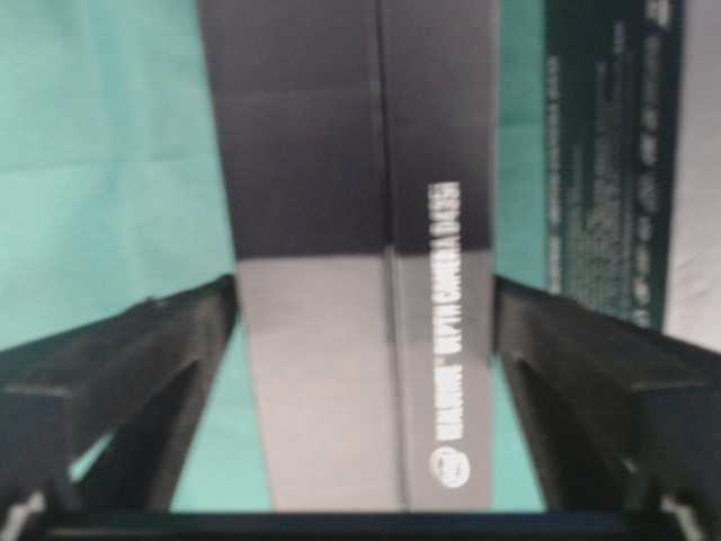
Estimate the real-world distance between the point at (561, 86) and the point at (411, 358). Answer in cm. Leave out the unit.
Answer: 9.6
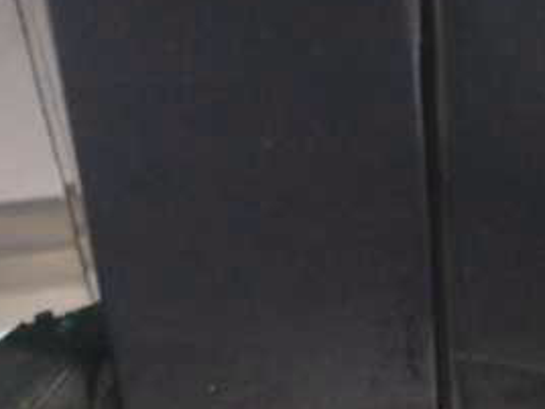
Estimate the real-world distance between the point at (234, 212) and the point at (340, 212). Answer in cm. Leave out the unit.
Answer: 1.0
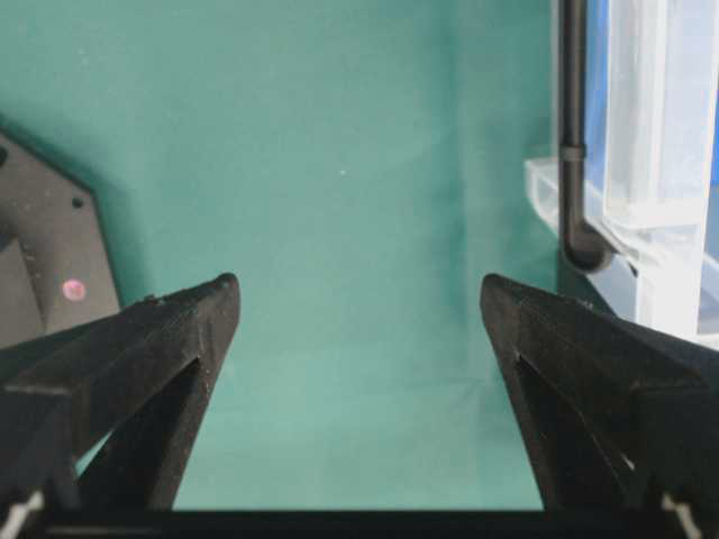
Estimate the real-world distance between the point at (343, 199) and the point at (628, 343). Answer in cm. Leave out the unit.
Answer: 25.3
